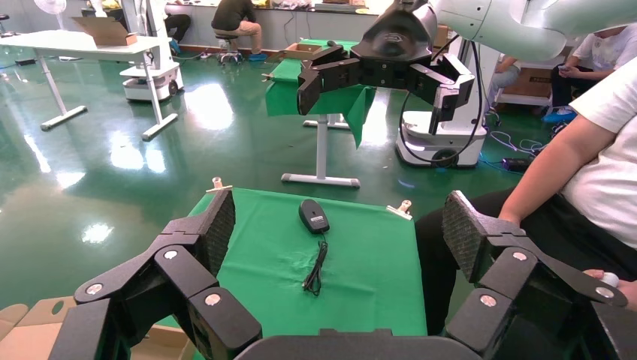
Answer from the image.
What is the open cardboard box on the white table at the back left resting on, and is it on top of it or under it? The open cardboard box is on top of the white table.
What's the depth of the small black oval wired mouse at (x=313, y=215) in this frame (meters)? It's 0.80 meters away.
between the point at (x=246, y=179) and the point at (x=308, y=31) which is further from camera Farther: the point at (x=308, y=31)
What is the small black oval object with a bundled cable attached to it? A wired computer mouse
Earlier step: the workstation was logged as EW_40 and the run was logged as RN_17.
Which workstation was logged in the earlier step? EW_40
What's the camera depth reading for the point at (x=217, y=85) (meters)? It's about 3.65 meters away.
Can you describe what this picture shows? A robot gripper is held over a green cloth with a black wired mouse on it, in a room with a shiny green floor, other robots and several seated people.
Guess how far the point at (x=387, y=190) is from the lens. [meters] Roughly 2.05 meters.
